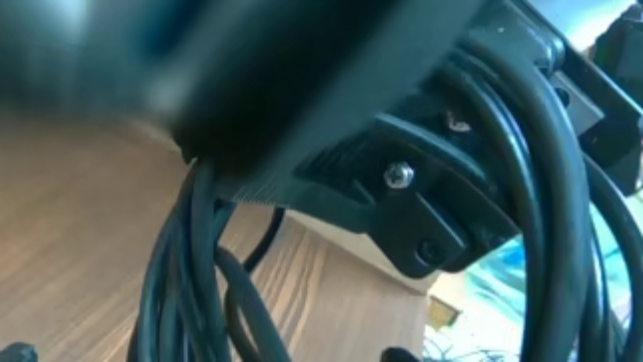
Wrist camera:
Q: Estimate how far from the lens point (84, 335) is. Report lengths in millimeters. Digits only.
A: 560
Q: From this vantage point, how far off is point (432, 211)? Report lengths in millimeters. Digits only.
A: 172
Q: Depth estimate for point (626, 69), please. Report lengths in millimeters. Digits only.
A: 213
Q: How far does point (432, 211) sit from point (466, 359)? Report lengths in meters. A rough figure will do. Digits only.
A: 2.36
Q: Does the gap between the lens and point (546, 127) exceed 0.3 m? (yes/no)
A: No
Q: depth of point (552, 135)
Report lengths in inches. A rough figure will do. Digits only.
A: 5
